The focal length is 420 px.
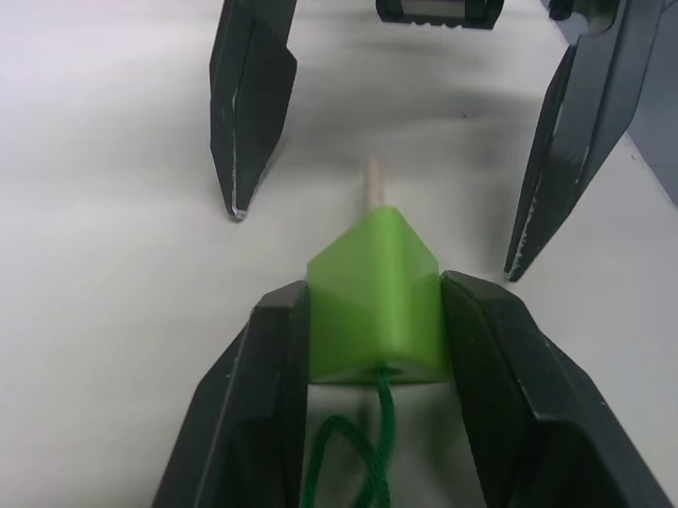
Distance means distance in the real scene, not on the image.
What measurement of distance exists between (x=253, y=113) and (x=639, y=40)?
8.9 cm

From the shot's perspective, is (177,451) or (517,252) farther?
(517,252)

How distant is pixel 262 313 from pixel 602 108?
3.18 inches

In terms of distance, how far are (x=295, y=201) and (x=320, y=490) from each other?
7.4 centimetres

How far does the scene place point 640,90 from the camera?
0.089 m

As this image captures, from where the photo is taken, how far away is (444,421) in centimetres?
8.8

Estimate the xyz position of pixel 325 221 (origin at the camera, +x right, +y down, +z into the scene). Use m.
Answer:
(-0.004, -0.009, 0.117)

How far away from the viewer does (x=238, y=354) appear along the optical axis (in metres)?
0.067

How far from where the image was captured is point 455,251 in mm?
108

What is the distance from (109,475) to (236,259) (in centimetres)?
5.5

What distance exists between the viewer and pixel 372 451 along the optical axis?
0.083m

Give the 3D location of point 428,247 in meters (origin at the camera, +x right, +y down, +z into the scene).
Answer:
(0.023, -0.002, 0.109)

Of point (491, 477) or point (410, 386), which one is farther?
point (410, 386)

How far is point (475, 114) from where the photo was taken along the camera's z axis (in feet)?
0.448

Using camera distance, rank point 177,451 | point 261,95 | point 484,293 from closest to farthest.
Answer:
point 177,451, point 484,293, point 261,95

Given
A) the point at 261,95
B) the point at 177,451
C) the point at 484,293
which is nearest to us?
the point at 177,451

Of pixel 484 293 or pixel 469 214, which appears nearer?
pixel 484 293

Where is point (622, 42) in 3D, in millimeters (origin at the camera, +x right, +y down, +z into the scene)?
(60, -45, 88)

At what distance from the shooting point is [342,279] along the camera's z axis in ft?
0.293

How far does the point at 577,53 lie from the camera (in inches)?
3.46

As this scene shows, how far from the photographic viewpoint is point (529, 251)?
0.094 m

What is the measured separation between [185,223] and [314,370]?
0.059 metres
